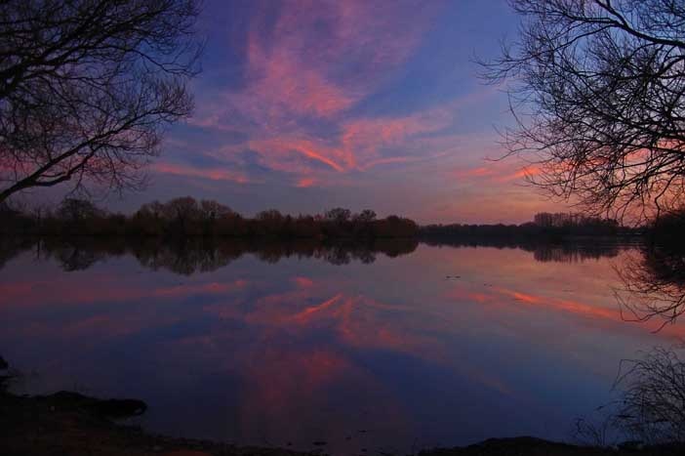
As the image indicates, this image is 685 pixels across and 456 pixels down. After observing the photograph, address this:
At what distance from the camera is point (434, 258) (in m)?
42.5

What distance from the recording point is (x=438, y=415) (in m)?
6.18

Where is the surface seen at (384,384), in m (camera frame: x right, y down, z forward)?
(0.73, 2.70, 7.34)

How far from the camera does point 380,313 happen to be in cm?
1336

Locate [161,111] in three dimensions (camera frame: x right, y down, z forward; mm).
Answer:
(-3223, -2067, 7570)

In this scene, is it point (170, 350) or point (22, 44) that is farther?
point (170, 350)

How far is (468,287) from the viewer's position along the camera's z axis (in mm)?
19969

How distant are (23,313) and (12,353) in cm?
467

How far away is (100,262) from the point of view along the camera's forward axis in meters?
29.2

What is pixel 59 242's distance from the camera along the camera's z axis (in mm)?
58594

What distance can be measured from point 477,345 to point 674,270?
13.7 feet

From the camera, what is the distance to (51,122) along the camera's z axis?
532 centimetres

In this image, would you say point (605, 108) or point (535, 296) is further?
point (535, 296)

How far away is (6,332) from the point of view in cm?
1029

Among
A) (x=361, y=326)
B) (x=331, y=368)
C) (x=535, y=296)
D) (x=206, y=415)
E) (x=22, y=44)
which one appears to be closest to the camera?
(x=22, y=44)

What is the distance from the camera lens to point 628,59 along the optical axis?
14.8 ft

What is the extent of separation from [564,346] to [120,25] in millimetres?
10591

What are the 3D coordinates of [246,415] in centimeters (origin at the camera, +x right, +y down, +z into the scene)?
(-136, 265, 600)

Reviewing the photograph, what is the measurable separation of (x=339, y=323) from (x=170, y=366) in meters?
4.94

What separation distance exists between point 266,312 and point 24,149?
892 cm

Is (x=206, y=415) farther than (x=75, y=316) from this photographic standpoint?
No

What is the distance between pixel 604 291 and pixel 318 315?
1369cm

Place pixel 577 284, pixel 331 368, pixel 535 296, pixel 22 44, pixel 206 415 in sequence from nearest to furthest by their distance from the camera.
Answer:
pixel 22 44 < pixel 206 415 < pixel 331 368 < pixel 535 296 < pixel 577 284
